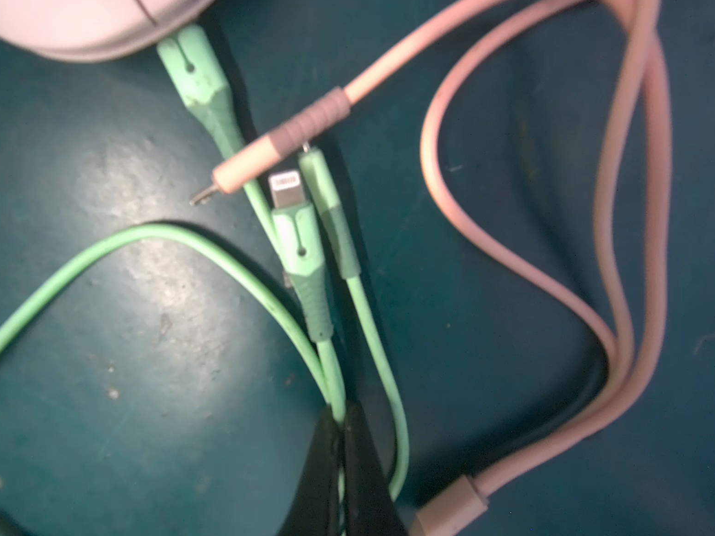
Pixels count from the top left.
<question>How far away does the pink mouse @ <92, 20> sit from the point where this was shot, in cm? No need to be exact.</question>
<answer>The depth is 5 centimetres.</answer>
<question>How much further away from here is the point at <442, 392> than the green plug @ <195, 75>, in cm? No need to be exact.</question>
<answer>by 4 centimetres</answer>
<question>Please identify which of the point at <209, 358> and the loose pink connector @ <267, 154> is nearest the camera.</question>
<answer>the loose pink connector @ <267, 154></answer>
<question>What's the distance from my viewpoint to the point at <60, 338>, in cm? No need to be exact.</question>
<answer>Around 8 centimetres.</answer>
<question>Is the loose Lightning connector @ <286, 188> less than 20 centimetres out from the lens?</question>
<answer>Yes.</answer>
